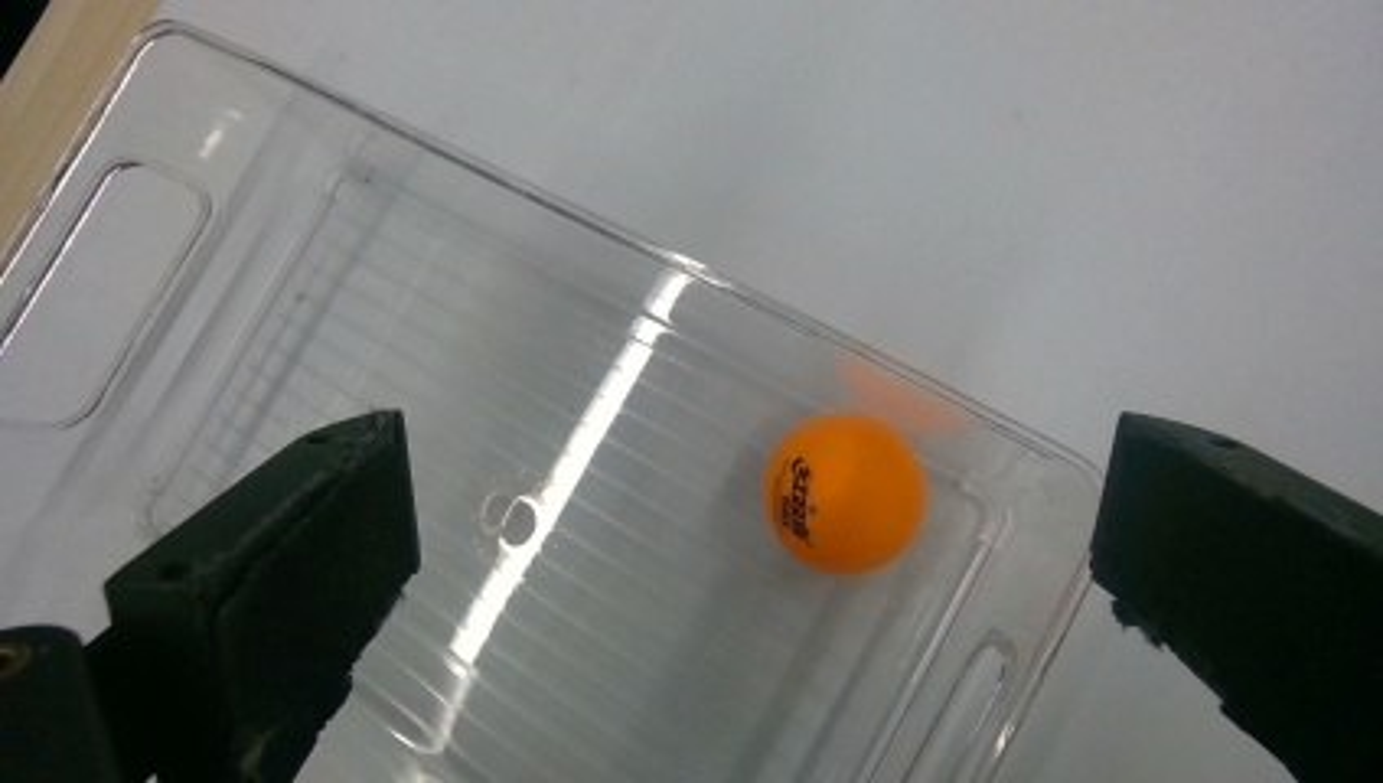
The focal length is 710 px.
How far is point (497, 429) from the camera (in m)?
0.236
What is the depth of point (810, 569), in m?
0.208
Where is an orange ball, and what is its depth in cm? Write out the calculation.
Pixel: (846, 491)
Opposite edges: (764, 492), (924, 492)
Size in pixels = 924 − 764 = 160 px
True size ≈ 3.9 cm
Depth = focal length × true size ÷ size in pixels = 710 × 3.9 ÷ 160 = 17.3 cm
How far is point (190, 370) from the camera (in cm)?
26.8
